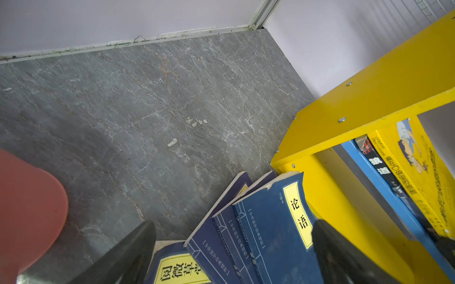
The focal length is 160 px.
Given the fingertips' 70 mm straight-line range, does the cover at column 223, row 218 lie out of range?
yes
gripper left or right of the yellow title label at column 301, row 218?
left
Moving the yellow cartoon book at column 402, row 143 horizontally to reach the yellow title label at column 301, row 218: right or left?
left
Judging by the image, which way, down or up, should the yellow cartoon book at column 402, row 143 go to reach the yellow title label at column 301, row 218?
down
